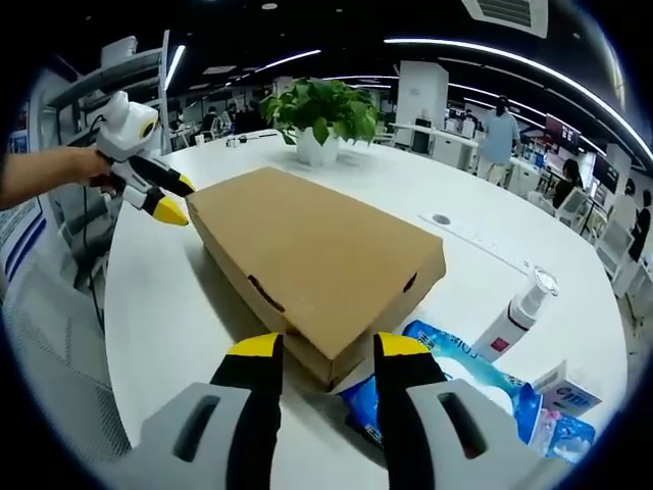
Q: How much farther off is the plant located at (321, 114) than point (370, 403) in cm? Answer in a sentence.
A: Along the optical axis, the plant located at (321, 114) is offset behind point (370, 403) by 41.6 cm.
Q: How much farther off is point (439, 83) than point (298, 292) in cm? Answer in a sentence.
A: Along the optical axis, point (439, 83) is offset behind point (298, 292) by 359.0 cm.
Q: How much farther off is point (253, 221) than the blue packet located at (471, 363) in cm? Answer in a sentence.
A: Along the optical axis, point (253, 221) is offset behind the blue packet located at (471, 363) by 6.7 cm.
